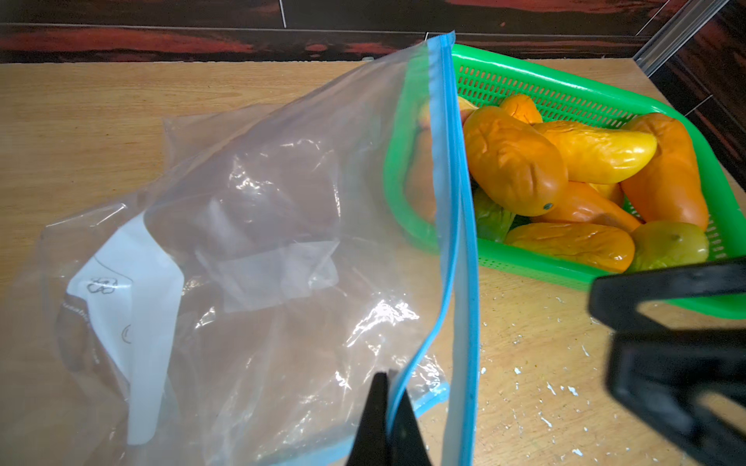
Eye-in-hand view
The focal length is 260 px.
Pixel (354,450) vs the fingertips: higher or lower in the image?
lower
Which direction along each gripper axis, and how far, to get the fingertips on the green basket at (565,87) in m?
0.237 m right, 0.097 m up, 0.321 m forward
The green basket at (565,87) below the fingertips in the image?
no
